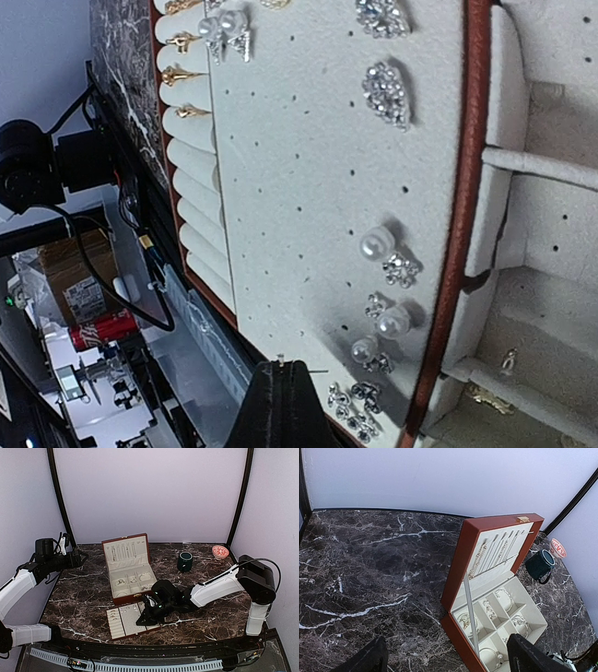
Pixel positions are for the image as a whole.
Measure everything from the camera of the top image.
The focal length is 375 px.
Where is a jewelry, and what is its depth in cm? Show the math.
Position in the image: (382, 87)
Endpoints: (377, 62), (391, 125)
Span in pixels = sqrt((391 - 377)^2 + (125 - 62)^2) = 65 px
Real span: about 1.1 cm
Depth = focal length * real span / span in pixels = 375 * 1.1 / 65 = 6.3 cm
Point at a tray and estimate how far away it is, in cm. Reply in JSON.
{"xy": [300, 175], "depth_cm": 9.0}
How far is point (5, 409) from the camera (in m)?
3.621
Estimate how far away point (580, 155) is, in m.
0.051
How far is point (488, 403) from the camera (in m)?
0.066
